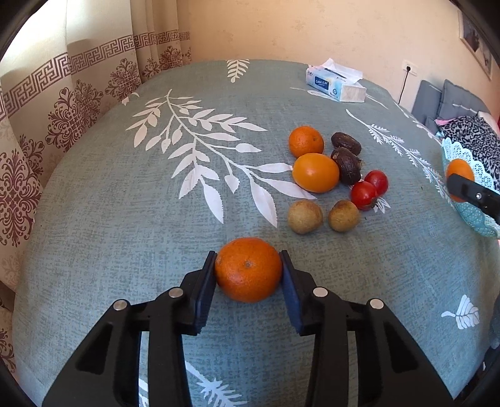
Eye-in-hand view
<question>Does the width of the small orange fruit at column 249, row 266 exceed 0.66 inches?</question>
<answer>Yes</answer>
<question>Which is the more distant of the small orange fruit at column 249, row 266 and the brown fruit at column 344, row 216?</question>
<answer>The brown fruit is deeper.</answer>
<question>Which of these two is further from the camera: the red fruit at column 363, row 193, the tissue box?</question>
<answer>Probably the tissue box.</answer>
